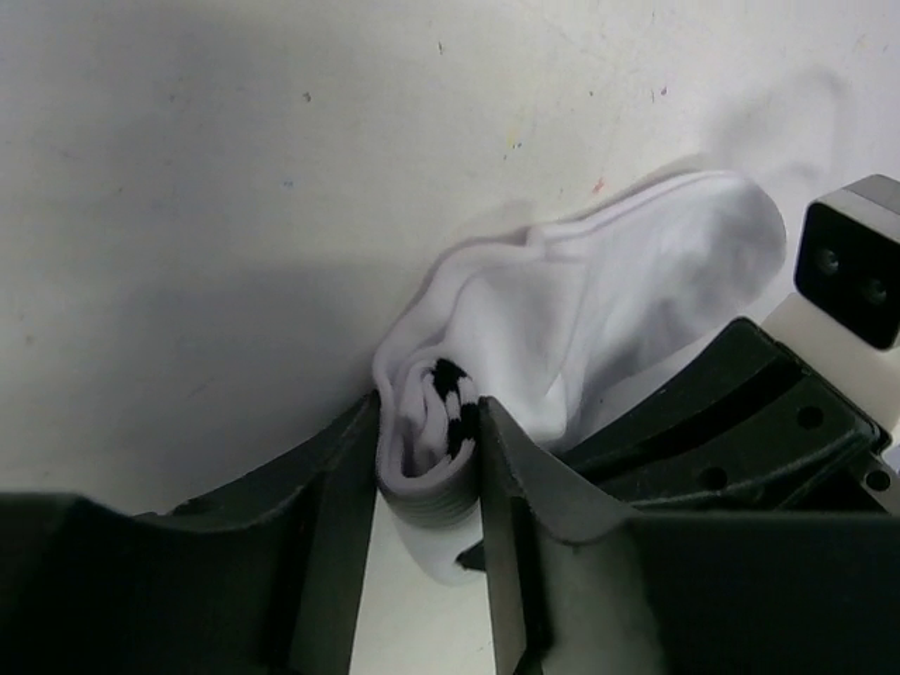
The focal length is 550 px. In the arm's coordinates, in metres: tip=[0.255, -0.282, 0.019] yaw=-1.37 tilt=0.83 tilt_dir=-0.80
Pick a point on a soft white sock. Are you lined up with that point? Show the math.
Soft white sock: pixel (549, 317)
Going straight down, the gripper lands at: (426, 406)
Error right in the image: about 0.051 m
Error up in the image: about 0.011 m
Image right, in the arm's axes = (cos(yaw), sin(yaw)) = (cos(-1.37), sin(-1.37)) = (0.199, -0.980)
Image up, in the arm's axes = (-sin(yaw), cos(yaw)) = (0.980, 0.199)
Move = error right * image right + error up * image up = 0.051 * (0.199, -0.980) + 0.011 * (0.980, 0.199) = (0.021, -0.048) m
Goal = tip + move = (0.255, -0.282) + (0.021, -0.048) = (0.276, -0.330) m
Distance to move = sqrt(0.021^2 + (-0.048)^2) = 0.052 m
Lined up (within 0.02 m)? 0.052 >= 0.02, so no
